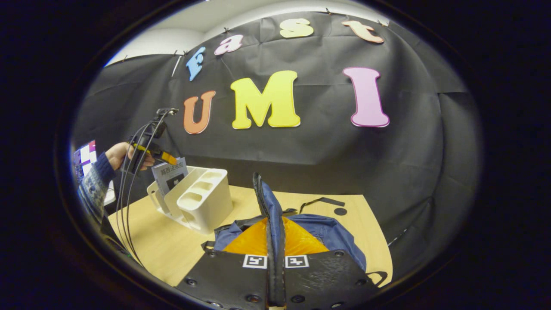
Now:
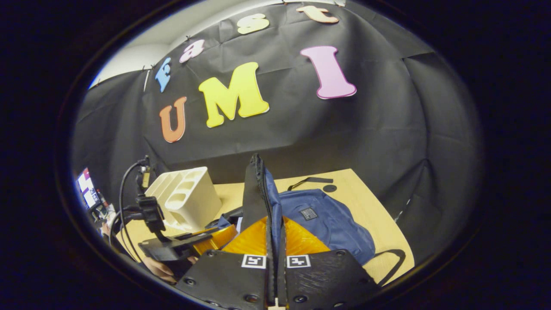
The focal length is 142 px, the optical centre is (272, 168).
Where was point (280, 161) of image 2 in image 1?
[298, 177]
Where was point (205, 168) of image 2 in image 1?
[224, 172]
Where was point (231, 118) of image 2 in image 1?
[259, 124]
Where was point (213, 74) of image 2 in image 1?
[248, 75]
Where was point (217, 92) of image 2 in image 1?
[249, 94]
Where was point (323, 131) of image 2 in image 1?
[347, 156]
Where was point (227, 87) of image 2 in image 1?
[261, 91]
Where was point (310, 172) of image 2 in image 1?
[325, 192]
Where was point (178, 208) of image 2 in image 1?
[192, 209]
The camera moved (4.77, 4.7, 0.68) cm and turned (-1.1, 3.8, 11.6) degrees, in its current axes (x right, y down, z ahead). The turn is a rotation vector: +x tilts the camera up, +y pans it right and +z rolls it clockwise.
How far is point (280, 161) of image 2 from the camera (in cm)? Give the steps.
Same point in image 1: (298, 177)
Lens distortion: small
Corrected for the turn = (298, 177) rotated by (1.1, -3.8, -11.6) degrees = (289, 170)
Parallax in x = 289 − 280 = 9 px, too small to triangulate
Estimated depth ≈ 63.9 cm
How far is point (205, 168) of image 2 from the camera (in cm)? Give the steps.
Same point in image 1: (224, 172)
Lens distortion: too large to triangulate
Estimated depth ≈ 48.9 cm
